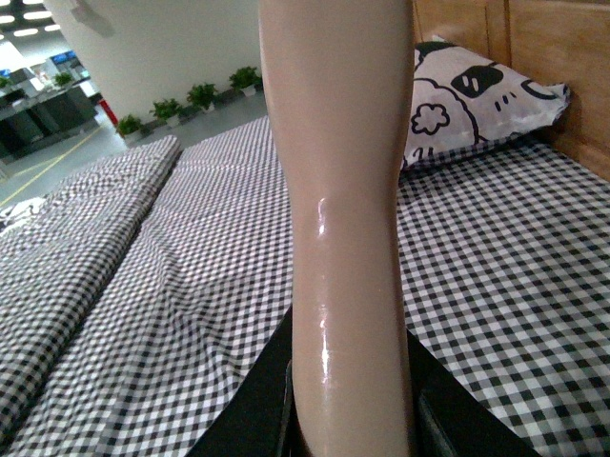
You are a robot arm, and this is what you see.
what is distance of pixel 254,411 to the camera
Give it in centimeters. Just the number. 6.4
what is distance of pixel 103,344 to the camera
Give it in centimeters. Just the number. 71.1
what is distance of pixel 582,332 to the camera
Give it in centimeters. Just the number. 41.4
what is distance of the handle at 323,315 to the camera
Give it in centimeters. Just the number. 7.3
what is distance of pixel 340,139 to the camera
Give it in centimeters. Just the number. 8.5
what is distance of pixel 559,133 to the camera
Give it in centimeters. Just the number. 68.0
